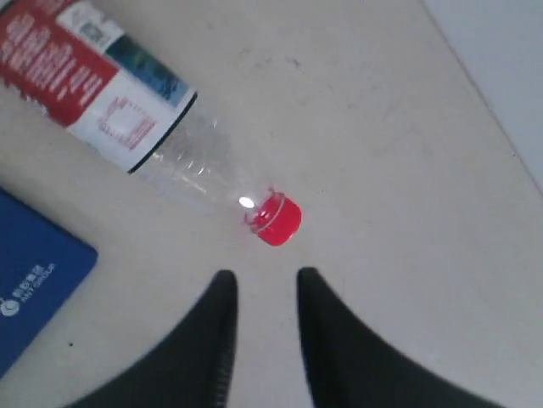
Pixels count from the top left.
In the comparison between the spot at 54,363 and the spot at 133,392, the closer to the camera is the spot at 133,392.
Comparing the spot at 206,263 with the spot at 32,257, the object at greater depth is the spot at 206,263.
The spot at 384,18 is at a depth of 32.9 centimetres.
The spot at 221,152 sits 28.9 centimetres from the camera.
